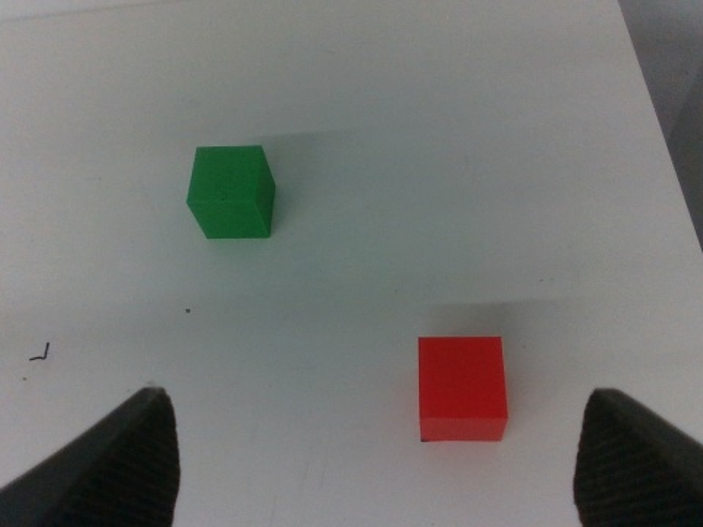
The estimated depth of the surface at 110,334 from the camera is forty-seven centimetres.
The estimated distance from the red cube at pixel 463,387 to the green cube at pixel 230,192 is twenty-one centimetres.
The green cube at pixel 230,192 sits forty-six centimetres from the camera.
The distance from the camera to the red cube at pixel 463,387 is thirty-seven centimetres.
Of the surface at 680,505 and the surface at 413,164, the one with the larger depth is the surface at 413,164.
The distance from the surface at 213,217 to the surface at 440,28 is twenty-seven centimetres.
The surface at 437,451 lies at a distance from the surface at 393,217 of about seventeen centimetres.
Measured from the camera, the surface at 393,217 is forty-nine centimetres away.
